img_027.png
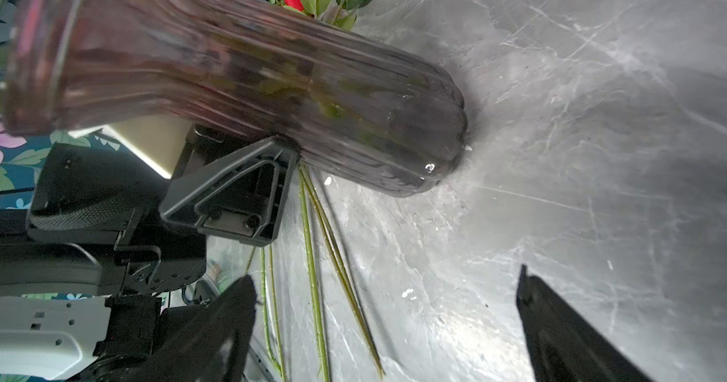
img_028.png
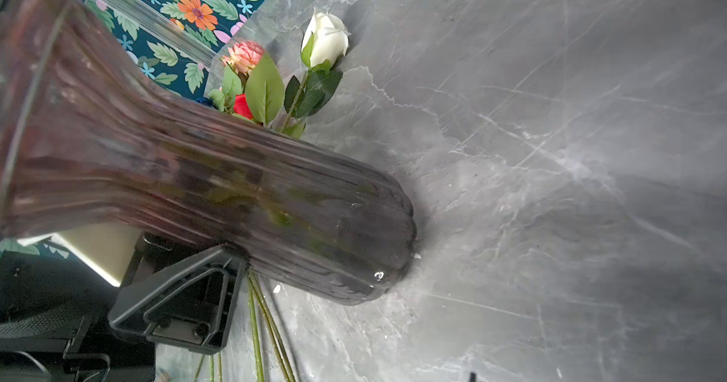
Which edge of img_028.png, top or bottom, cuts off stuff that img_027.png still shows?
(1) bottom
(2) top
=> 1
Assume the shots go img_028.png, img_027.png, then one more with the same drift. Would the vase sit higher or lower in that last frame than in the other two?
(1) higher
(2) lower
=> 1
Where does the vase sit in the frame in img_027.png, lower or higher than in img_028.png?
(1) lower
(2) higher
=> 2
